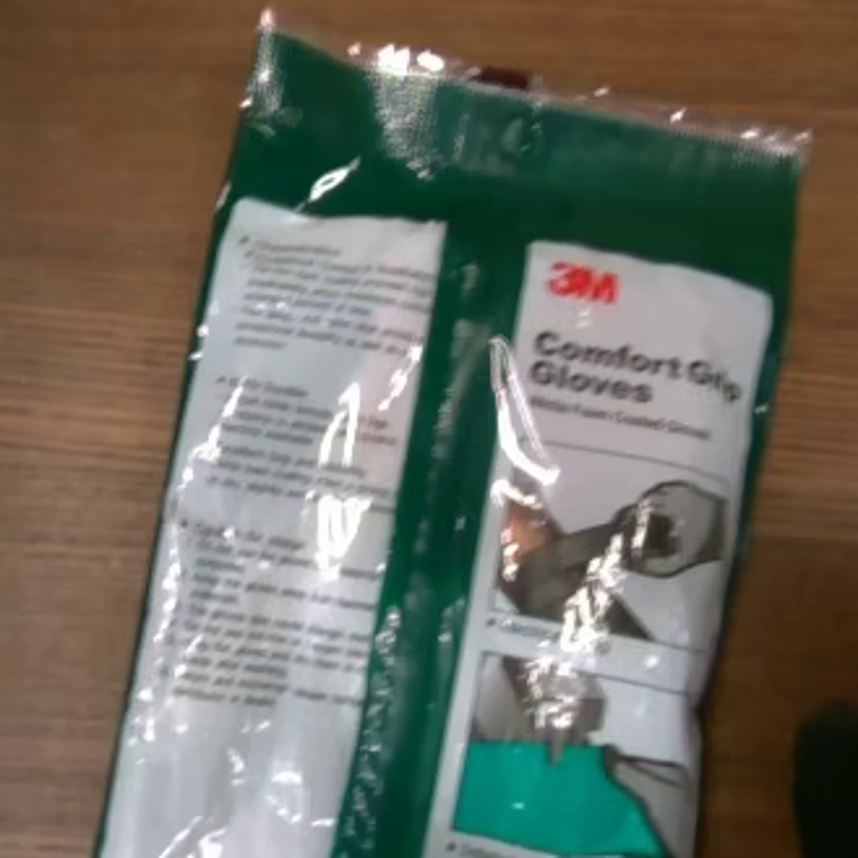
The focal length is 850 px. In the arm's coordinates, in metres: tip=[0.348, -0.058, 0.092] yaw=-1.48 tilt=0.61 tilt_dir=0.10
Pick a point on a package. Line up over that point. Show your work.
Package: pixel (496, 306)
Spot straight below the gripper: (355, 669)
Gap right in the image ≈ 0.032 m
Gap up in the image ≈ 0.081 m
Image right, in the arm's axes = (cos(yaw), sin(yaw)) = (cos(-1.48), sin(-1.48)) = (0.091, -0.996)
Image up, in the arm's axes = (-sin(yaw), cos(yaw)) = (0.996, 0.091)
Move = gap right * image right + gap up * image up = 0.032 * (0.091, -0.996) + 0.081 * (0.996, 0.091) = (0.084, -0.025) m
New position = tip + move = (0.348, -0.058) + (0.084, -0.025) = (0.432, -0.083) m
Distance to move = sqrt(0.084^2 + (-0.025)^2) = 0.088 m
Lined up before moving (within 0.02 m)? 0.088 >= 0.02, so no
